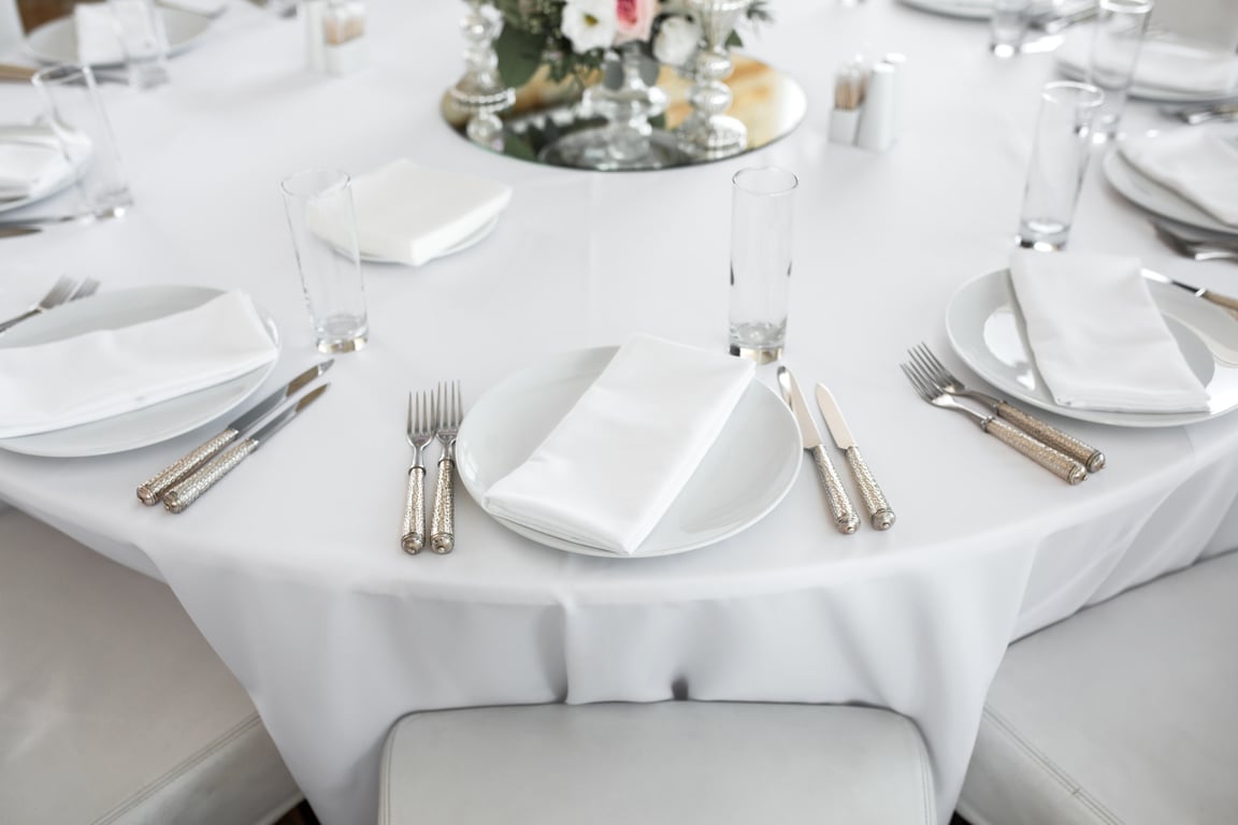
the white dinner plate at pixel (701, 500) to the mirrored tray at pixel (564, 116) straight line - 0.8m
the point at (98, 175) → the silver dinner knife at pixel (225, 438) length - 0.6m
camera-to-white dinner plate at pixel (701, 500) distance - 1.2m
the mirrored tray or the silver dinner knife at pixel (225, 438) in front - the silver dinner knife
